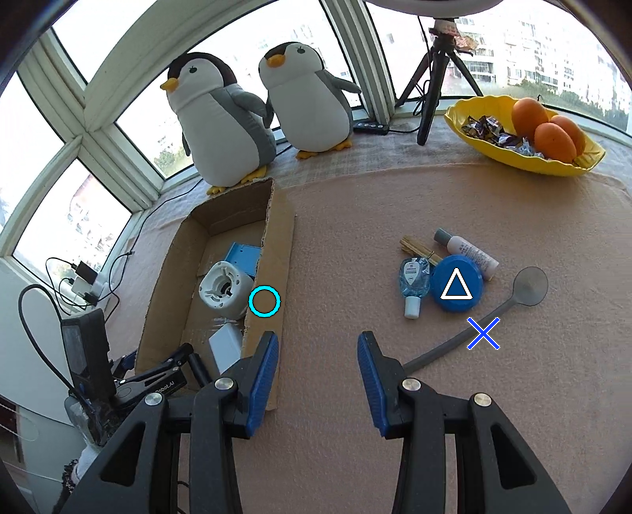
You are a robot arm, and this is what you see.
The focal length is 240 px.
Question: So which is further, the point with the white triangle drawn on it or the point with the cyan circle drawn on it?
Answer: point with the cyan circle drawn on it

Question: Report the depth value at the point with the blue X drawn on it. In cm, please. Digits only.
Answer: 16.8

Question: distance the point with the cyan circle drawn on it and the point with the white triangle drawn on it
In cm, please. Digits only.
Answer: 16.7

